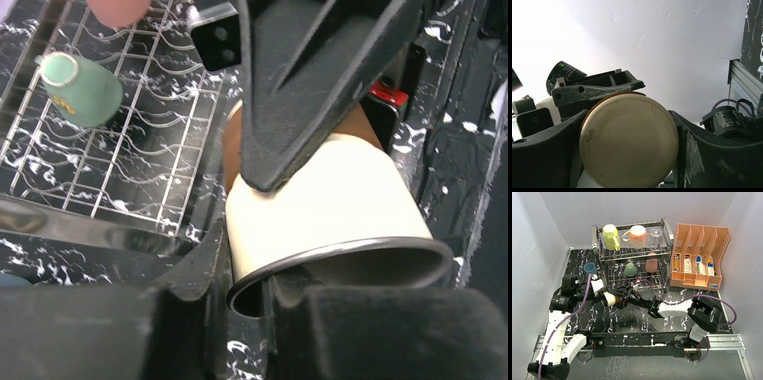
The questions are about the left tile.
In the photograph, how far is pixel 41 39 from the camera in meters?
0.508

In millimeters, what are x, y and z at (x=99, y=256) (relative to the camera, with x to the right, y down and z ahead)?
(-195, 85, 406)

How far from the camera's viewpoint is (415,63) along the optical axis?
0.456ft

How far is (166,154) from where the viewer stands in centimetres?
42.8

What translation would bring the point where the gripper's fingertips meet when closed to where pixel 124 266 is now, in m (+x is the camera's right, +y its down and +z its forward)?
(-0.158, 0.077, 0.249)

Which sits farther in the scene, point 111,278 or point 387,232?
point 111,278

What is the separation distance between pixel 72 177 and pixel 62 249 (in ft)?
0.332

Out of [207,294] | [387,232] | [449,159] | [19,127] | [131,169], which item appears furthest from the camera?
[19,127]

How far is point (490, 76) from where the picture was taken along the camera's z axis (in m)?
0.397

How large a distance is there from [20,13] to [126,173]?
14.60 inches

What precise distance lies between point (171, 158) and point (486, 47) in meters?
0.444

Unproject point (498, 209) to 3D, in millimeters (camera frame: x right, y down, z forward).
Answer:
(289, 20, 356)

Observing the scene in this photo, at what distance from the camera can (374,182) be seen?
100mm

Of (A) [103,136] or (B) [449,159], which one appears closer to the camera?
(B) [449,159]

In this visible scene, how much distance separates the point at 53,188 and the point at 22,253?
3.81 inches

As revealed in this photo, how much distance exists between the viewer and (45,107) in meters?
0.474

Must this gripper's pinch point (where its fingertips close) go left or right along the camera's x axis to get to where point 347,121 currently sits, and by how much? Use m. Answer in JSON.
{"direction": "right", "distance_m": 0.039}

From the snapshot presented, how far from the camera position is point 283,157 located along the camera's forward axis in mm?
93

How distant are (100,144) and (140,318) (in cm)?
46.7

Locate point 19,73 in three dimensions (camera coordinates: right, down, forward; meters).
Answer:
(-0.370, -0.193, 0.497)

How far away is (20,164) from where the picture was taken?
17.94 inches

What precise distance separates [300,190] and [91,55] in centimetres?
51.6

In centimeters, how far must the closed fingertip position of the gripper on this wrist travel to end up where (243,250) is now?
4.8

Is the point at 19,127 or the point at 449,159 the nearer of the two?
the point at 449,159

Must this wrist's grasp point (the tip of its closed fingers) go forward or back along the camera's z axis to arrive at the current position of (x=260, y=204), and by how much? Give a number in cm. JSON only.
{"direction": "back", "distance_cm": 4.7}

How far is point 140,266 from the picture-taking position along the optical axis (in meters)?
0.396

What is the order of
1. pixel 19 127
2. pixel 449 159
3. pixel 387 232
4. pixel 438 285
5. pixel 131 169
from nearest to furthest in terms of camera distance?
pixel 387 232 → pixel 438 285 → pixel 449 159 → pixel 131 169 → pixel 19 127
